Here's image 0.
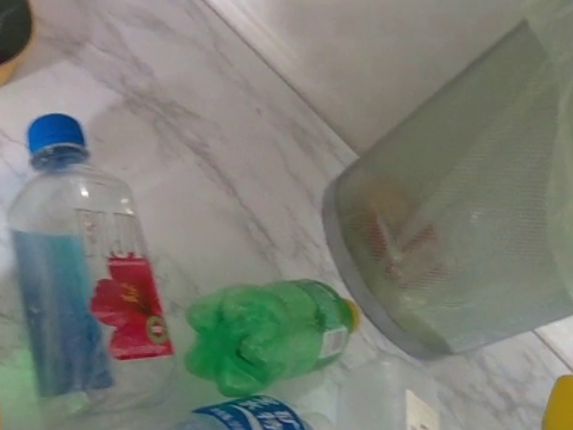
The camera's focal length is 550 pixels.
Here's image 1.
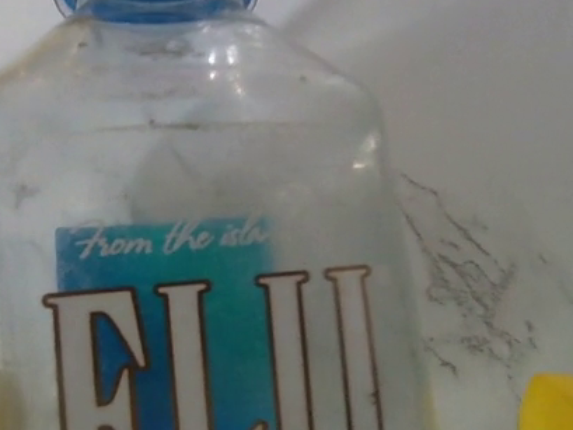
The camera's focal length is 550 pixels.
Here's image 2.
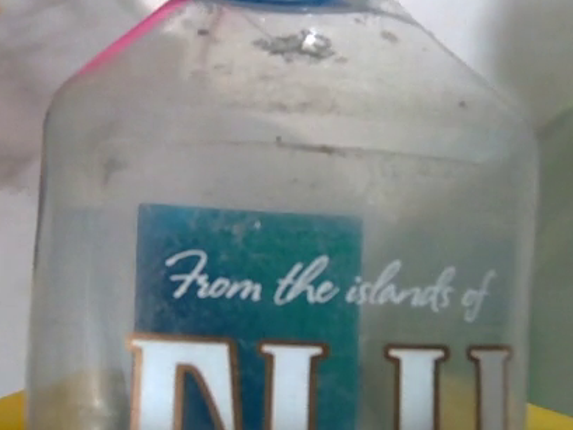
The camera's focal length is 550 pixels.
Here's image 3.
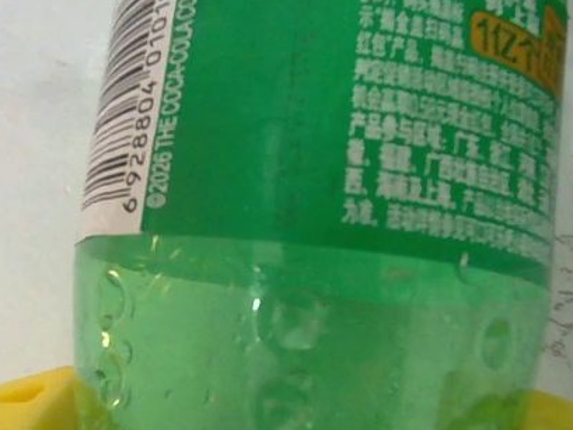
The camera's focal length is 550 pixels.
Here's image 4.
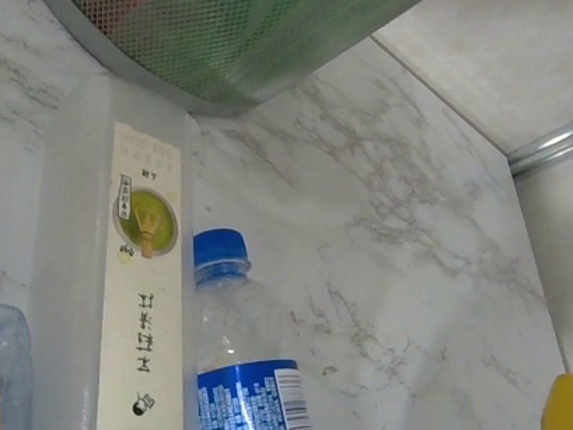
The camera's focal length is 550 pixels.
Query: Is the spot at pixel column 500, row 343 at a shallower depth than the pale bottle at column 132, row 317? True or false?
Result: false
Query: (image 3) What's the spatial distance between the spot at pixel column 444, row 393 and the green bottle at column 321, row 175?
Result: 29 millimeters
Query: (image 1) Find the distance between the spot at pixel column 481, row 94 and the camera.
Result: 130 millimeters
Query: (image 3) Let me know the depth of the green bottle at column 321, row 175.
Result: 63 millimeters
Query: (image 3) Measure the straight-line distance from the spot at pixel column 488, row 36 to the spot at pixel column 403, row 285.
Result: 34 millimeters
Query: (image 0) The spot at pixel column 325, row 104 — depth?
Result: 633 millimeters
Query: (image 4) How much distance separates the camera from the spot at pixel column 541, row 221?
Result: 787 millimeters
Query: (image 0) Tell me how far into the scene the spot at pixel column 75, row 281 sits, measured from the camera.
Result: 242 millimeters
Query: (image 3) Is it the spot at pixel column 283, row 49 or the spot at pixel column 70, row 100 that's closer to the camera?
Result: the spot at pixel column 283, row 49
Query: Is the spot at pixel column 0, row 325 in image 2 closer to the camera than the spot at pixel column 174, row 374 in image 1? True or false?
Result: false
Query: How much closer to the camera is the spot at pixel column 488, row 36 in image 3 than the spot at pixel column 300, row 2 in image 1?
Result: 55 millimeters
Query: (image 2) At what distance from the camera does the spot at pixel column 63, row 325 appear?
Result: 55 millimeters
